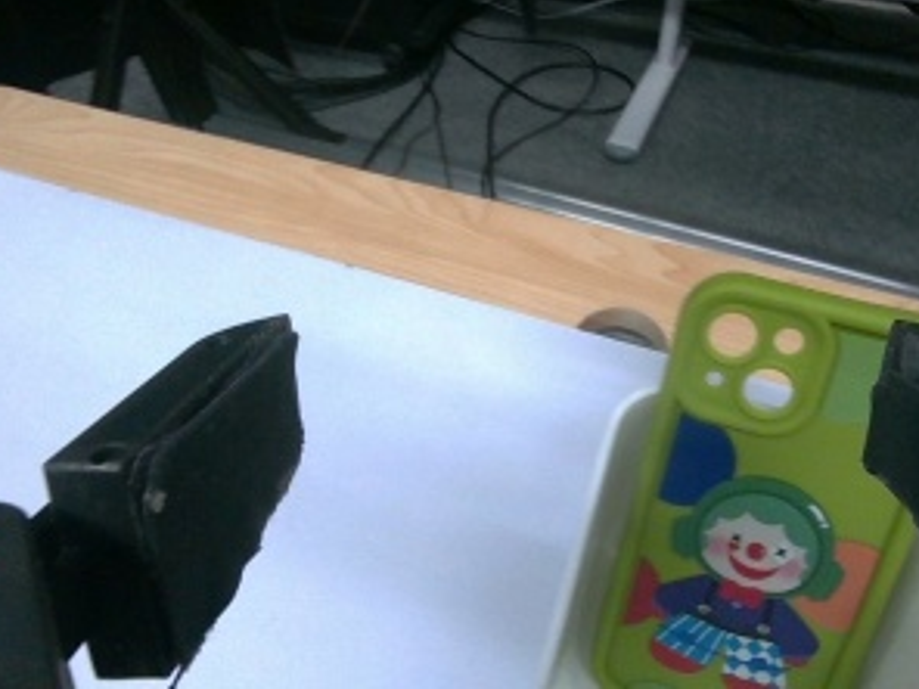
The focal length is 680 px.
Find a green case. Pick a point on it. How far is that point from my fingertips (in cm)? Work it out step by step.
Where the fingertips would meet: at (567, 354), depth ≈ 11.2 cm
Green case: at (768, 532), depth ≈ 19.7 cm
Ahead = object depth - fingertip depth = 19.7 - 11.2 = 8.5 cm
Right of the fingertips ≈ 6.6 cm
Down from the fingertips ≈ 5.7 cm
Distance = √(ahead² + right² + down²) = √(8.5² + 6.6² + 5.7²) = 12.2 cm
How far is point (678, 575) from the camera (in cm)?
20.9
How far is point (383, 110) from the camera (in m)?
1.573
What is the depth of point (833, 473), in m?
0.187
